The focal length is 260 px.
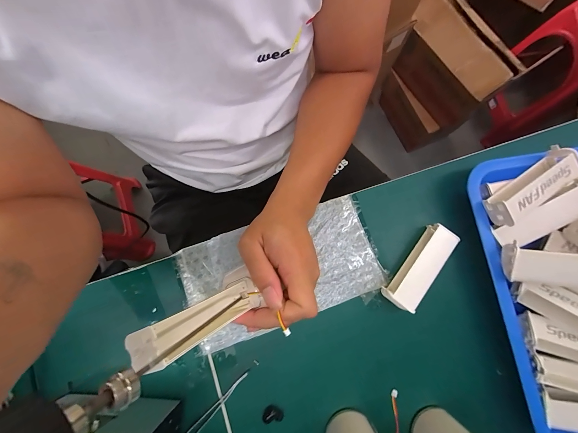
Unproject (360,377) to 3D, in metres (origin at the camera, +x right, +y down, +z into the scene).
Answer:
(0.085, 0.191, 0.304)

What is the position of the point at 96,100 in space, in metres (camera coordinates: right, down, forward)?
(-0.158, -0.095, 0.209)

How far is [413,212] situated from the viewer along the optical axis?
34.6 cm

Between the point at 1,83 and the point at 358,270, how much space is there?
34.8cm

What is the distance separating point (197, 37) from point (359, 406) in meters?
0.397

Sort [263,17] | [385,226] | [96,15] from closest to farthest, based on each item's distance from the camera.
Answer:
[96,15]
[263,17]
[385,226]

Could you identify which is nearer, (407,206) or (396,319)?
(396,319)

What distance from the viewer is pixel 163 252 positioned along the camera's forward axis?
1045mm

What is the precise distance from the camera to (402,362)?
0.988ft

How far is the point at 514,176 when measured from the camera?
30.6cm

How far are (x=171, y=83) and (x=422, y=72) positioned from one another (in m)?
0.974

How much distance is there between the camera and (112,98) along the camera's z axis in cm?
21.1

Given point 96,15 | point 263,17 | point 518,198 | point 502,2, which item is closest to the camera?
point 96,15

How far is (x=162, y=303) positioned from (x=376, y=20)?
0.399 metres

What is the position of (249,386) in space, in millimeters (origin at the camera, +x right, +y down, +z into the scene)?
(-45, 195, 293)

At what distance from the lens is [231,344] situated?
0.290 metres

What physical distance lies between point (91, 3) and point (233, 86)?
0.116 m

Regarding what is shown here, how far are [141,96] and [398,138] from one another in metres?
1.146

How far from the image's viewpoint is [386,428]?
27.5cm

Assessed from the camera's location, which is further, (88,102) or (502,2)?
(502,2)

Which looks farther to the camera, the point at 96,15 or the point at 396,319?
the point at 396,319

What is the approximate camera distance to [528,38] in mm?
925

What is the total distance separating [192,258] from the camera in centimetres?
30.6
